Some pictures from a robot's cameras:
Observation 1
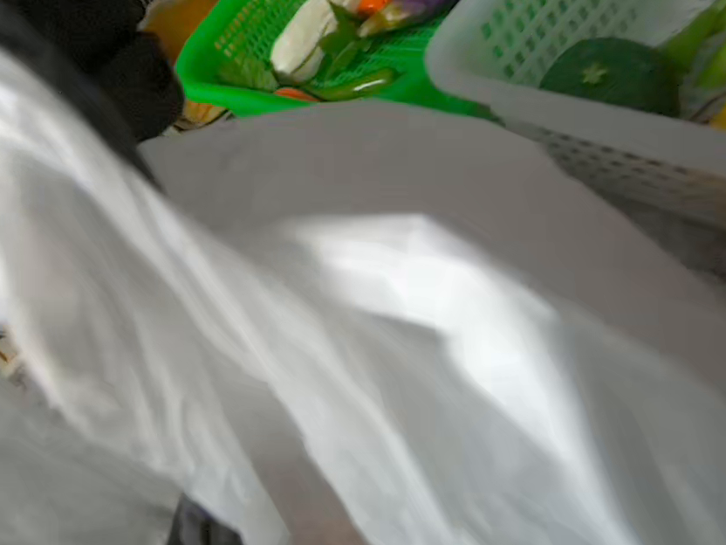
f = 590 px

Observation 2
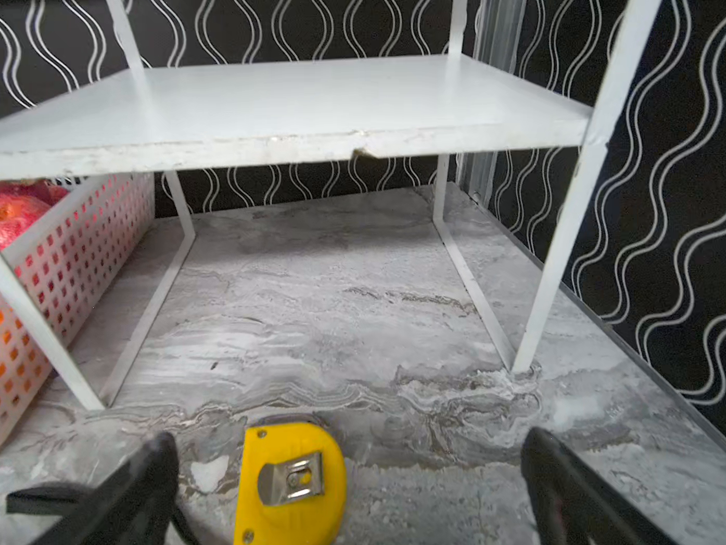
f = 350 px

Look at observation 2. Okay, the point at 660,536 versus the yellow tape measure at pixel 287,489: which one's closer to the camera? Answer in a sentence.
The nearer to the camera, of the point at 660,536 and the yellow tape measure at pixel 287,489, is the point at 660,536.
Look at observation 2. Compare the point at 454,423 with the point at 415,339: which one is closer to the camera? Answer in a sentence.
Out of the point at 454,423 and the point at 415,339, closest to the camera is the point at 454,423.
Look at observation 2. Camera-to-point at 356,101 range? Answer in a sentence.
Along the camera's viewing axis, the point at 356,101 is 18.2 cm out.
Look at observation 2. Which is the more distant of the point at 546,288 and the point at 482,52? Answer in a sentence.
Out of the point at 546,288 and the point at 482,52, the one further from the camera is the point at 482,52.
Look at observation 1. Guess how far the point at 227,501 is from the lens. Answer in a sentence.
Relative to the camera, the point at 227,501 sits at a depth of 7.0 cm.
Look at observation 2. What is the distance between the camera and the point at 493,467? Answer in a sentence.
The estimated depth of the point at 493,467 from the camera is 20.6 cm.
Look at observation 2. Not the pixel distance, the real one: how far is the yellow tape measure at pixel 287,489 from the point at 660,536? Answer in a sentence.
The point at 660,536 lies at a distance from the yellow tape measure at pixel 287,489 of about 15.2 cm.
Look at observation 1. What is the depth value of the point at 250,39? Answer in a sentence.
The range from the camera to the point at 250,39 is 52.7 cm.
